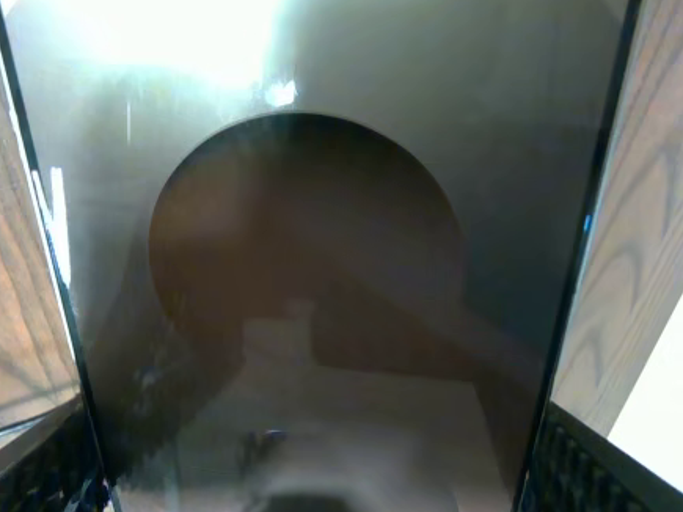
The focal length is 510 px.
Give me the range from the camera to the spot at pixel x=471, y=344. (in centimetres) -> 8.1 cm.
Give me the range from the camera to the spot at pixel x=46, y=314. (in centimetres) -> 26.5 cm.
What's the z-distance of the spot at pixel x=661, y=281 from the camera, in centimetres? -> 48.4 cm.
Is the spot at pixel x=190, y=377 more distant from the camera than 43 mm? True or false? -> True.
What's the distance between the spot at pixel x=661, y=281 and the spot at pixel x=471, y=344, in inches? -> 19.3 in.
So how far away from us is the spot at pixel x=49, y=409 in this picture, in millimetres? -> 304 mm.
